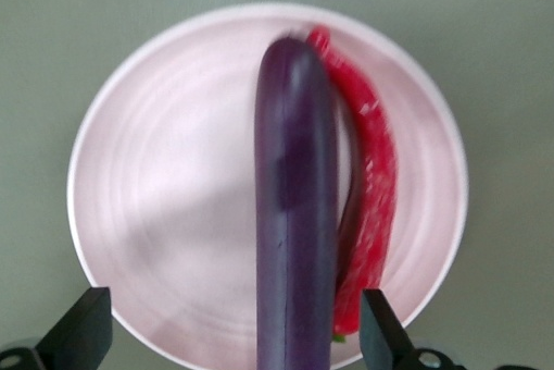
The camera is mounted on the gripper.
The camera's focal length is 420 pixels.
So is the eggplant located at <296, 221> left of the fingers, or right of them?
Right
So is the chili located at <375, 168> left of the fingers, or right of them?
Right
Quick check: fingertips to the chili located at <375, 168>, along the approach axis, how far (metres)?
0.050 metres
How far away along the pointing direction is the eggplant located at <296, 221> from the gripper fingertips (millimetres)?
16 millimetres
